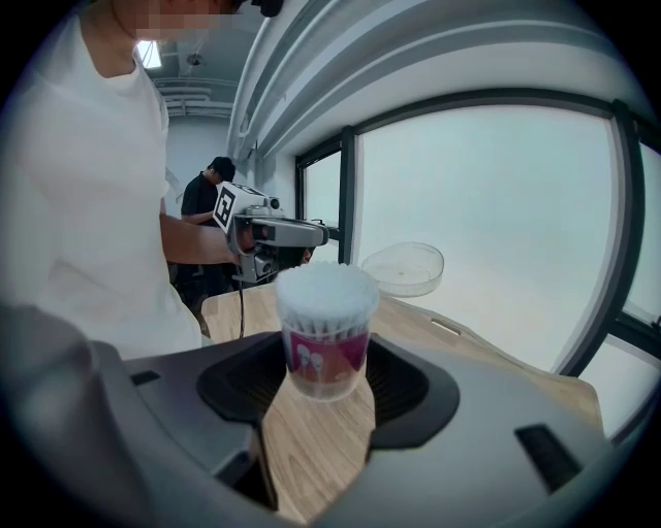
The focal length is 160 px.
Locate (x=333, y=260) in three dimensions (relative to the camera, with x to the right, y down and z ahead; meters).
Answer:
(0.045, 0.008, 1.579)

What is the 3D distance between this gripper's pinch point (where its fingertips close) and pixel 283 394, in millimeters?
321

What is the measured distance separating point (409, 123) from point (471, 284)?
1024 millimetres

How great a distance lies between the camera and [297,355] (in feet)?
0.231

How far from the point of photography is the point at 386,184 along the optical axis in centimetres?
97.6

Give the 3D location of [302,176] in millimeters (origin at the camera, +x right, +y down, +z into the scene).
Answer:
(-327, -1022, 1772)

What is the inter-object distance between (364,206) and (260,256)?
1.105 meters

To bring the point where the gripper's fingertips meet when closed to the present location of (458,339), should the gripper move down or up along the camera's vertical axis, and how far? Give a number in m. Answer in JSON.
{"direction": "down", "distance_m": 0.218}

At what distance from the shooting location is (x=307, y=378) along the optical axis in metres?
0.074

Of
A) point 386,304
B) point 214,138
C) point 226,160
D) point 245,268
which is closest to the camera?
point 245,268

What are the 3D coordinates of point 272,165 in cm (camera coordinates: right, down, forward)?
(-71.4, -119.4, 173.3)

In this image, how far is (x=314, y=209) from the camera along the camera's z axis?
1.753 m

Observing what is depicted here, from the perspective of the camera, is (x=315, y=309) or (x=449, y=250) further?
(x=449, y=250)

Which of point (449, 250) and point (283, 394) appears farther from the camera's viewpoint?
point (449, 250)

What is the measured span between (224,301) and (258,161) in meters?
2.307

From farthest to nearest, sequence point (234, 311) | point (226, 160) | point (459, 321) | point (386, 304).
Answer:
point (226, 160) > point (459, 321) > point (386, 304) > point (234, 311)

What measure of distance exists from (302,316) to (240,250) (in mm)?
199

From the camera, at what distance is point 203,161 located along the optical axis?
5.551 ft

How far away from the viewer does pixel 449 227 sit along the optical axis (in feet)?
2.325

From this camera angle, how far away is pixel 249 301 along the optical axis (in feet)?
1.975

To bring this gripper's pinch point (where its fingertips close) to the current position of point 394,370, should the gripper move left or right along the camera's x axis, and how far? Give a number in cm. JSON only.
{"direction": "right", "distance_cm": 3.7}

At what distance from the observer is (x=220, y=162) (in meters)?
1.011

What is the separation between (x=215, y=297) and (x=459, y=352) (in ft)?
3.140

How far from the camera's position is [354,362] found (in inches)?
2.89

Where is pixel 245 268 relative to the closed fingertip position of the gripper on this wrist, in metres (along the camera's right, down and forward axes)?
(-0.133, -0.038, 0.137)

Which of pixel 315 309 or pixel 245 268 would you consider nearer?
pixel 315 309

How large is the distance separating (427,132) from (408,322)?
40.27 inches
